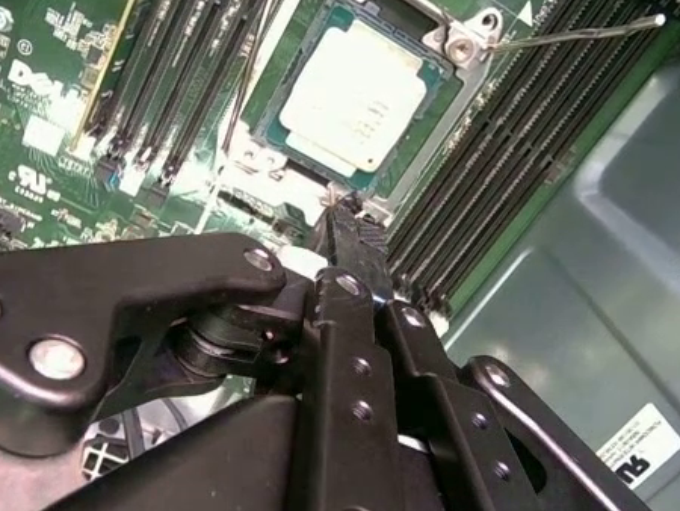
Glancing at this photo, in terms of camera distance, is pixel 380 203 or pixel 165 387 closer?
pixel 165 387

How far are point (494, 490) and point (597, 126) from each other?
7.48 inches

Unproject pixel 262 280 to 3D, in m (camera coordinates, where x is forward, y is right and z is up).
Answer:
(0.109, -0.014, -0.005)

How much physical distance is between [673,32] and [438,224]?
10.5cm

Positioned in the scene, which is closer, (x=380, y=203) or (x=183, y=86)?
(x=183, y=86)

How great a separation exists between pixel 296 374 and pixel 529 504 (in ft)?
0.14

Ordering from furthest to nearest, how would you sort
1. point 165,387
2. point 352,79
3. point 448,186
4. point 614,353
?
point 448,186 → point 352,79 → point 614,353 → point 165,387

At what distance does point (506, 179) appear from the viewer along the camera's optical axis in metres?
0.24

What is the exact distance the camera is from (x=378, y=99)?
216 millimetres

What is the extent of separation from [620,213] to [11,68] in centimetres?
22.2

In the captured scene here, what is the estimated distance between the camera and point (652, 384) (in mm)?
167

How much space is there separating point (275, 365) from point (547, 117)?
16.3cm

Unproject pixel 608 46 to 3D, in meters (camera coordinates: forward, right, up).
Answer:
(0.219, 0.095, 0.074)

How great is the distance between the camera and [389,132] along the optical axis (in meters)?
0.22

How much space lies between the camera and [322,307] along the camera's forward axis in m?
0.11

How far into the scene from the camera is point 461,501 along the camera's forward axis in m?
0.08

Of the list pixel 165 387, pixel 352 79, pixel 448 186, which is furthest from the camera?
pixel 448 186

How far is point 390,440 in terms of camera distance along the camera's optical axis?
8.1 cm

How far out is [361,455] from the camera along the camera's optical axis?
0.245 feet

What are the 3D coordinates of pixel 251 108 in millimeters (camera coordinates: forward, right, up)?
(220, -33, 54)

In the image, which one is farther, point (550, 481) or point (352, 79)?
point (352, 79)

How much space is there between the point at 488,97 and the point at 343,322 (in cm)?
14.9

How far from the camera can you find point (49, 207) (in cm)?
23.3
